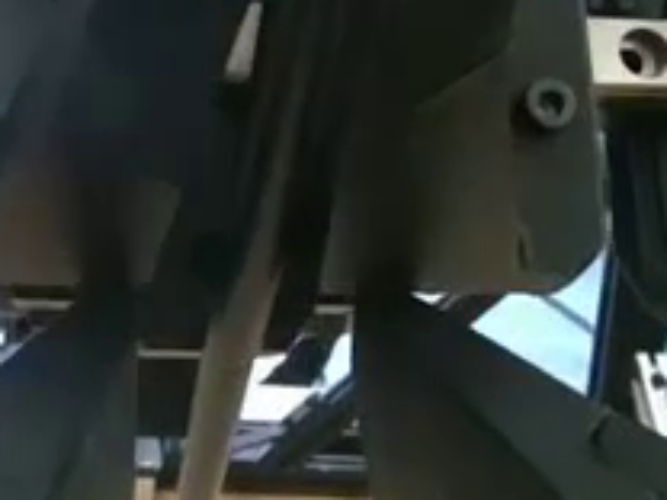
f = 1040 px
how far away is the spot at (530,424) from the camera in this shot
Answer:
0.078 m
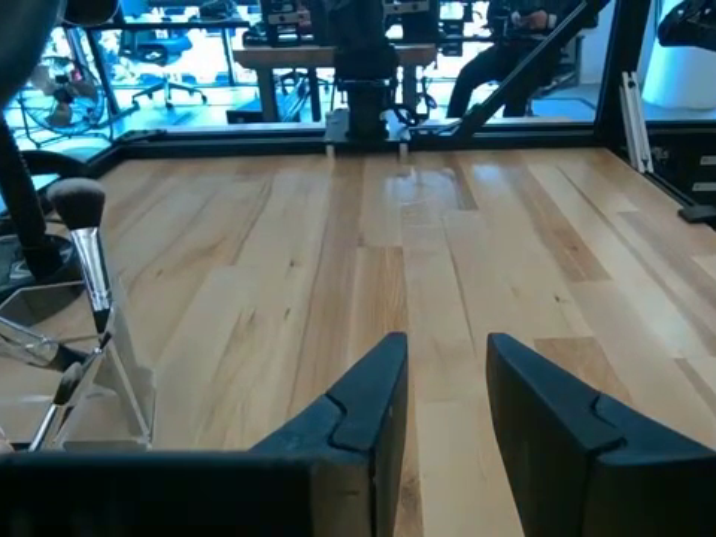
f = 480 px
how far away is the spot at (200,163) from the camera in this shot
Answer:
0.720 m
